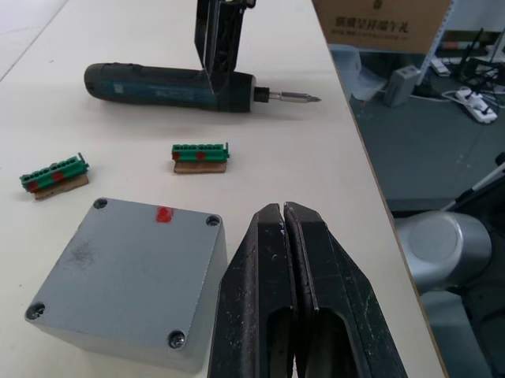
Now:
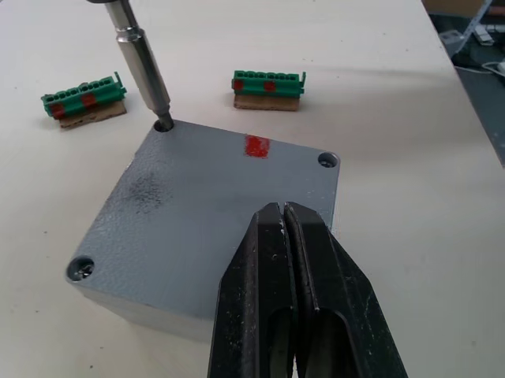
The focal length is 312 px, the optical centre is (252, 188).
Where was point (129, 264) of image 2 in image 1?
[68, 305]
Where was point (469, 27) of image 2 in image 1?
[424, 62]
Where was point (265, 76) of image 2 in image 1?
[196, 148]
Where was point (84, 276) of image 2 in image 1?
[39, 315]
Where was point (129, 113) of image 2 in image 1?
[91, 183]
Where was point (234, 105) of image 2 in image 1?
[174, 171]
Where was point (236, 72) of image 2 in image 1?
[174, 145]
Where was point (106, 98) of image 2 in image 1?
[72, 173]
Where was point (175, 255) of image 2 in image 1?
[99, 297]
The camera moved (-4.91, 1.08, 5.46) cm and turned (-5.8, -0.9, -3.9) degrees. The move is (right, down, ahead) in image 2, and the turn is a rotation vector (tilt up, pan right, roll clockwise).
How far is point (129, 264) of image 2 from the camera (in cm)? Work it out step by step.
Same point in image 1: (68, 305)
Lens distortion: small
Corrected for the turn = (68, 305) rotated by (5.8, 0.9, 3.9) degrees = (74, 257)
Shift in x = 74 - 129 = -55 px
Pixels from centre = 74 - 252 = -178 px
Depth = (focal length × move right - pixels from centre × move ahead) / shift = (312 × (-4.91) - (-178) × 5.46) / (-55) = (-1531.92 - (-971.88)) / (-55) = -560.04 / (-55) = 10.2 cm
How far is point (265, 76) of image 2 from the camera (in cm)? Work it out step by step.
Same point in image 1: (196, 148)
Lens distortion: small
Corrected for the turn = (196, 148) rotated by (5.8, 0.9, 3.9) degrees = (204, 112)
Shift in x = 204 - 265 = -61 px
Pixels from centre = 204 - 252 = -48 px
Depth = (focal length × move right - pixels from centre × move ahead) / shift = (312 × (-4.91) - (-48) × 5.46) / (-61) = (-1531.92 - (-262.08)) / (-61) = -1269.84 / (-61) = 20.8 cm
